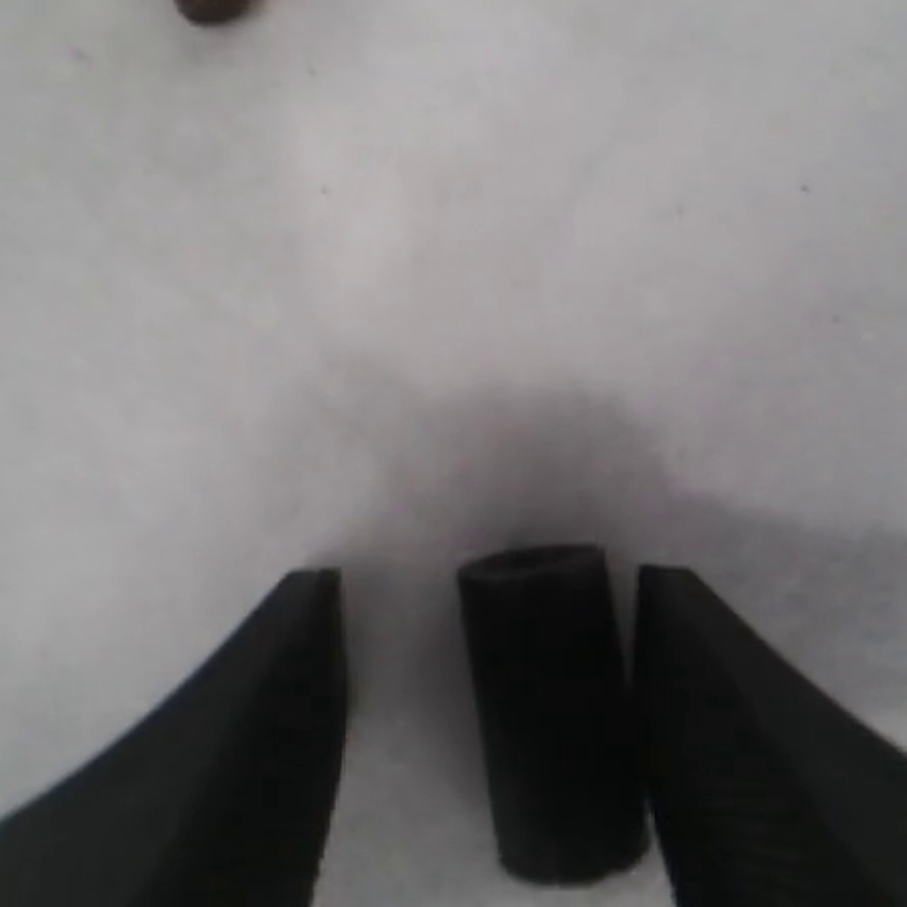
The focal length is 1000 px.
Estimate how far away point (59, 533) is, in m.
0.116
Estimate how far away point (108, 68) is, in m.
0.119
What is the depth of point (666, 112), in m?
0.123
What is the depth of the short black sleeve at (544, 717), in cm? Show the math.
Real span ≈ 1.6 cm
Endpoints: (480, 727), (626, 705)
Span in the image = √((626 − 480)² + (727 − 705)²) = 148 px
Depth = focal length × real span / span in the image = 1000 × 1.6 / 148 = 10.8 cm
